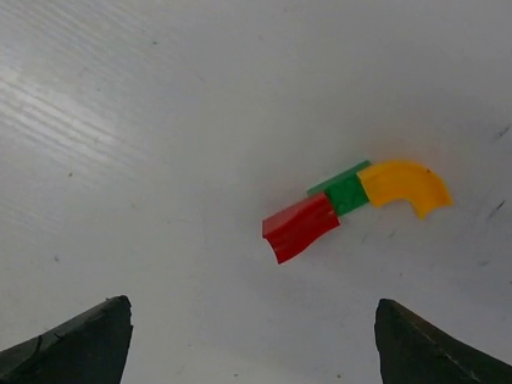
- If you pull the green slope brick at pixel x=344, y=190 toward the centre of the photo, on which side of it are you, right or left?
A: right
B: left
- B
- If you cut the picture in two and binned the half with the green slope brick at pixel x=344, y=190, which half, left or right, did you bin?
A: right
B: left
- A
